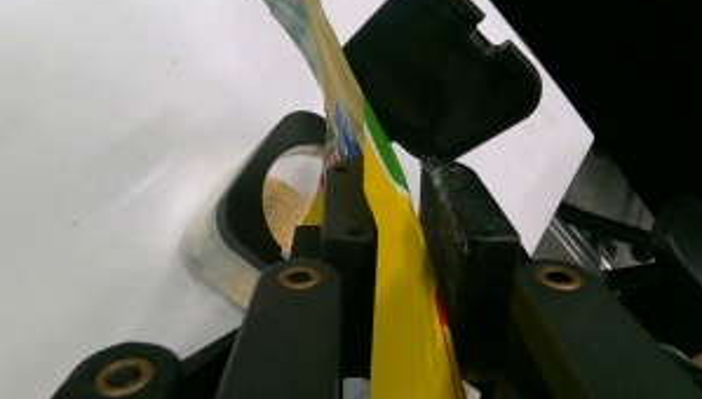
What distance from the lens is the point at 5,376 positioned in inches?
8.51

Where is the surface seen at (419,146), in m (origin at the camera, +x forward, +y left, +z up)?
(0.244, -0.032, 0.025)

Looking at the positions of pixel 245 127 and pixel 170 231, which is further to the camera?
pixel 245 127

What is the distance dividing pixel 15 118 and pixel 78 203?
0.05 m

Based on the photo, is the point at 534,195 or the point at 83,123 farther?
the point at 534,195

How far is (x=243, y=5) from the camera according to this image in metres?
0.33

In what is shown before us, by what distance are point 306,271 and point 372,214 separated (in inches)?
0.84

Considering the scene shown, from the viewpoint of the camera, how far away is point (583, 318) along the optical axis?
6.7 cm

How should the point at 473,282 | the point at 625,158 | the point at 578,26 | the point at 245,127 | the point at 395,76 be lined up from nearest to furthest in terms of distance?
the point at 473,282 < the point at 395,76 < the point at 245,127 < the point at 578,26 < the point at 625,158

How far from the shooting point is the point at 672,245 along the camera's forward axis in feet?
1.29

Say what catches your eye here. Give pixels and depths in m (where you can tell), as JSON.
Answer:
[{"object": "pouch", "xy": [412, 357], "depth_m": 0.074}, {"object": "cup", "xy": [282, 212]}]

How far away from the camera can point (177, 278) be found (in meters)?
0.26

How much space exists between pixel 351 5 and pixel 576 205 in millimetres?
1297

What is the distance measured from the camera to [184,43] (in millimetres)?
301

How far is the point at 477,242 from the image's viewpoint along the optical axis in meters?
0.08

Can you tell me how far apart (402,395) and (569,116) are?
1.539 feet

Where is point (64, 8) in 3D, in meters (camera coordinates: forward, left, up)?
(0.270, 0.154, 0.103)

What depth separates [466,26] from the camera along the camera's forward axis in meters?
0.19
